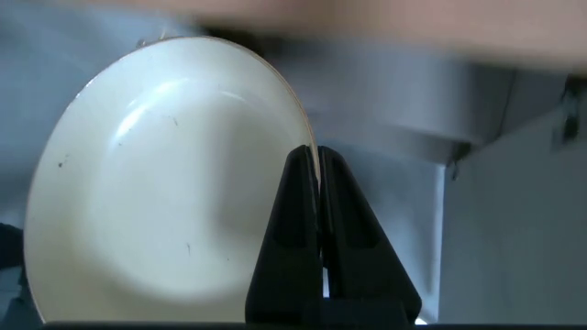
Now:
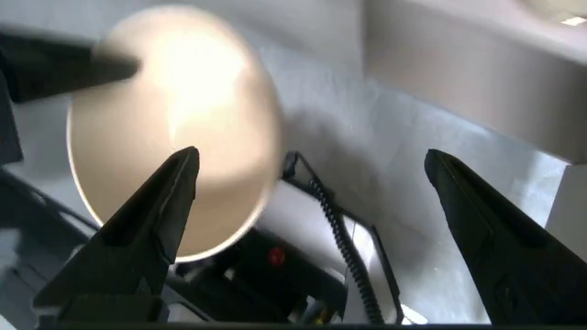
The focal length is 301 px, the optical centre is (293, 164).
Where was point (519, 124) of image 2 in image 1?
[410, 137]
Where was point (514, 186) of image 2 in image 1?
[430, 178]
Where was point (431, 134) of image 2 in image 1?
[366, 153]
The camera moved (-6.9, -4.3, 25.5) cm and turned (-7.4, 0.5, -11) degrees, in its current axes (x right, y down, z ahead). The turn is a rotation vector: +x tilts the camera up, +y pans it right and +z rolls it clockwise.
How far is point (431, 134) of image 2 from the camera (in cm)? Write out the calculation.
In image 1: (366, 153)
Lens distortion: small
Corrected for the turn = (366, 153) rotated by (7.4, -0.5, 11) degrees = (368, 128)
Disparity in x = 368 - 431 = -63 px
Pixels from centre = 368 - 293 = 75 px
Depth = (focal length * move right - pixels from centre * move ahead) / disparity = (301 * (-6.9) - 75 * 25.5) / (-63) = (-2076.9 - 1912.5) / (-63) = -3989.4 / (-63) = 63.3 cm
